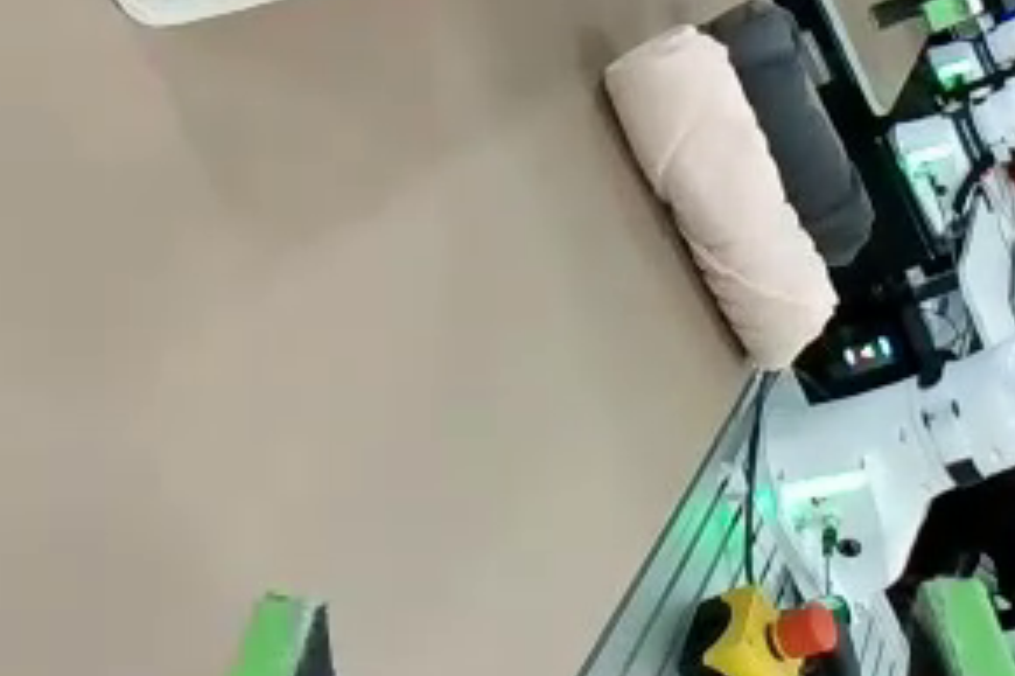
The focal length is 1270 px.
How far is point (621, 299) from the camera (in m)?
0.69
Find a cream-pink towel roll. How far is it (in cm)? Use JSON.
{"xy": [673, 89], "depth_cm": 74.5}
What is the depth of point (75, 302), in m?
0.36
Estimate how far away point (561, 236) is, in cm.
65.5
